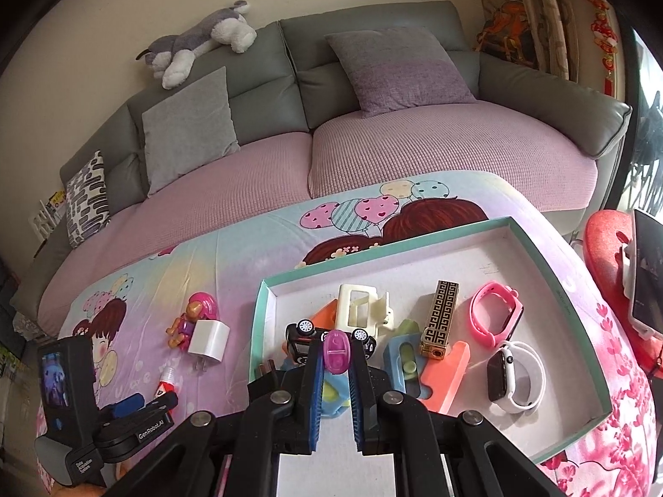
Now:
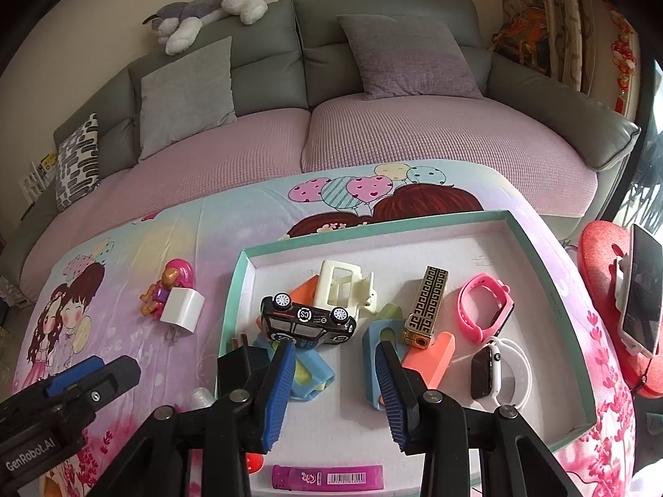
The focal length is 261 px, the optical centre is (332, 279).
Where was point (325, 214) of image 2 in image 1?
[337, 238]
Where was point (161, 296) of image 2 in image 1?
[187, 329]
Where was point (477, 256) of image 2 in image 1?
[485, 265]
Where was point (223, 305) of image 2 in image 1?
[248, 334]
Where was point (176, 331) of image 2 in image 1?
[205, 361]
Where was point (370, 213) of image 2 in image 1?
[380, 233]
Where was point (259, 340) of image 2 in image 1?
[286, 364]
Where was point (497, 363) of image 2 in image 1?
[511, 366]
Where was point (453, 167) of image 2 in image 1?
[455, 178]
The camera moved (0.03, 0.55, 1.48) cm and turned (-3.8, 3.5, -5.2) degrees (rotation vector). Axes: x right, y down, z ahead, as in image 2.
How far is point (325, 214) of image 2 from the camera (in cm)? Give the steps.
In image 1: (337, 238)
Lens distortion: small
Without the rotation = (337, 238) rotated by (3.8, -3.5, 5.2) degrees = (326, 220)
Disparity in y = 220 - 214 = 6 px, too small to triangulate
Estimated depth ~ 31.7 cm
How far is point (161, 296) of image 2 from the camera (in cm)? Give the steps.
In image 1: (187, 329)
Lens distortion: too large to triangulate
Estimated depth ~ 25.2 cm
